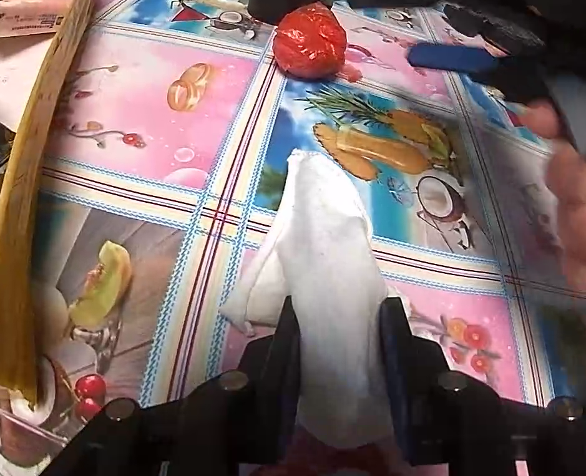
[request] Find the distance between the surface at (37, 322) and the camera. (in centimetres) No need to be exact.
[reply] 11
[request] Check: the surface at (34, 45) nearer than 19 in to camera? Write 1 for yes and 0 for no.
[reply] 1
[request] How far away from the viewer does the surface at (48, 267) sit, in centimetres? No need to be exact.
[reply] 13
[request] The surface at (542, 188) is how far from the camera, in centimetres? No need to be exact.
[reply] 24
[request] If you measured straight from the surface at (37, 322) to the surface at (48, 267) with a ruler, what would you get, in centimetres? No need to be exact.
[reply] 2
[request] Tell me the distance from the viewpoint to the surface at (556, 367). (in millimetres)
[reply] 148
